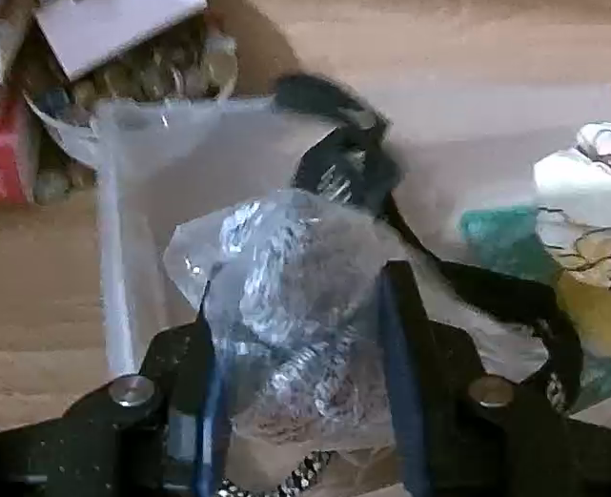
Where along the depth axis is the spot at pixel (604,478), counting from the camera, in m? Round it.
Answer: 0.07
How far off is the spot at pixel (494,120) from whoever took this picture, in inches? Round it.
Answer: 11
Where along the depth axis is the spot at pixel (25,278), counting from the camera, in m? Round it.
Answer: 0.25
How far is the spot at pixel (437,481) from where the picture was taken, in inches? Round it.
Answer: 3
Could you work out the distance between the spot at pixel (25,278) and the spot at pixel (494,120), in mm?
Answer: 234
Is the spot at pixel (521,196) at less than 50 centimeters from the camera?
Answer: Yes.
